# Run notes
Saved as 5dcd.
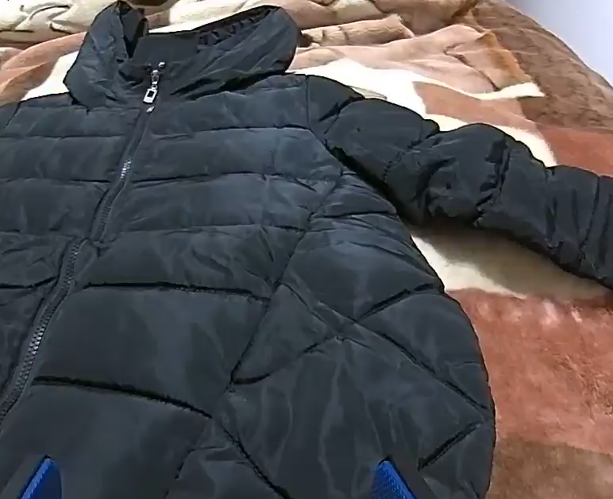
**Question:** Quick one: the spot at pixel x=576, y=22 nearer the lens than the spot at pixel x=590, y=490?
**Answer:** No

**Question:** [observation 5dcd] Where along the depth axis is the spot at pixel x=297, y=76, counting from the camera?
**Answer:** 53.3cm

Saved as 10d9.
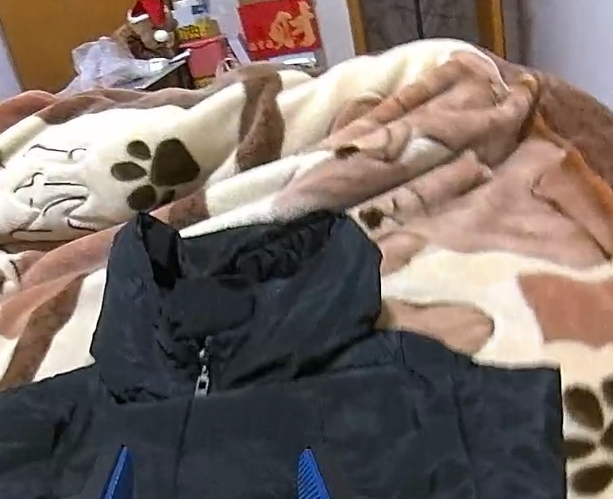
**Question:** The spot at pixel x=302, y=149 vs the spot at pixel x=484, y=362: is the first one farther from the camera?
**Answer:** Yes

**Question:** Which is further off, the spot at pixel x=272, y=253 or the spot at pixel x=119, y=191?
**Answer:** The spot at pixel x=119, y=191

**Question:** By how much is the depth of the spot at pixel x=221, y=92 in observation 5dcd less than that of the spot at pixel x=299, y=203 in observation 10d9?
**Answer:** 13.4cm

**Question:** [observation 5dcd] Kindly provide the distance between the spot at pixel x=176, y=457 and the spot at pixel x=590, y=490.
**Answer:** 23.5cm

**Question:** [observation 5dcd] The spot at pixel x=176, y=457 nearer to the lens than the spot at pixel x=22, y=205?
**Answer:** Yes

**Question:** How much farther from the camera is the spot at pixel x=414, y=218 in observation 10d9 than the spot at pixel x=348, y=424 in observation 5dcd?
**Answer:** 41.5cm

